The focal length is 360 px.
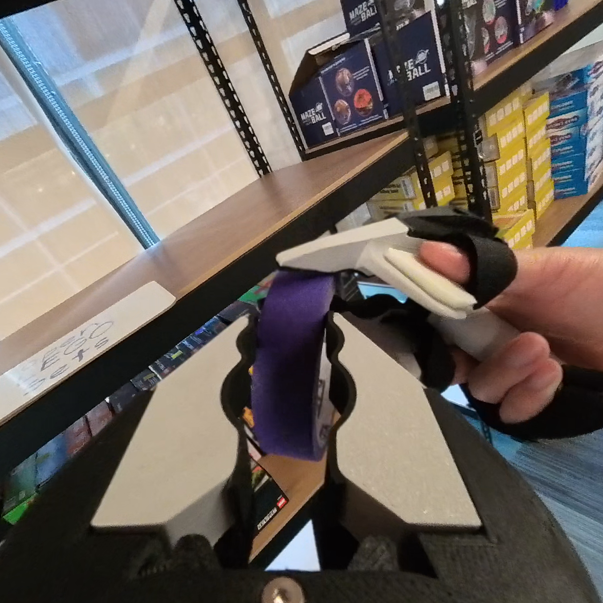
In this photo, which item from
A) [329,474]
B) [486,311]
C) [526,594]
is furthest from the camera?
[486,311]

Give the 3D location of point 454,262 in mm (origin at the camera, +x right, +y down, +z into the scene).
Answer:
(64, -15, 155)

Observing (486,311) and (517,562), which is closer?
(517,562)

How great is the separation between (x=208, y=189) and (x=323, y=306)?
3.663 ft

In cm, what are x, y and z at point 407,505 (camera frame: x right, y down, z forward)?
(2.0, 3.8, 6.2)

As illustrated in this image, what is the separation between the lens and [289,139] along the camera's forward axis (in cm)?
129.7

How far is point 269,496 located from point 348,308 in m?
0.668

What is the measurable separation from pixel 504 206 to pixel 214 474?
1.332 metres

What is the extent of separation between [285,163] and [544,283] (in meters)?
1.235

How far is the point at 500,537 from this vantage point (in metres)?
0.057

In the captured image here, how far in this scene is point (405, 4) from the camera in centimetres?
118.6

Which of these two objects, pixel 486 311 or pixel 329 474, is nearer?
pixel 329 474

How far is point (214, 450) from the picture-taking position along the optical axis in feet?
0.240

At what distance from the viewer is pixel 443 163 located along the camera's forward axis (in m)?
1.153

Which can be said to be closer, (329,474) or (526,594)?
(526,594)

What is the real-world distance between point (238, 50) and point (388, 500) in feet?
4.445

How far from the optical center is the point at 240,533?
2.162 ft

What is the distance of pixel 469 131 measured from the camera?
859 millimetres

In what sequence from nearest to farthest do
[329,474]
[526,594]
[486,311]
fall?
[526,594]
[329,474]
[486,311]

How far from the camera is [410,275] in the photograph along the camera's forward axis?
15.3cm

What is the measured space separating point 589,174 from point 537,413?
1512 mm

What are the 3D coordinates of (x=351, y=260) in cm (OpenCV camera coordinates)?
(2.1, -1.7, 16.0)

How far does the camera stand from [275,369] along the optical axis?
0.450 ft
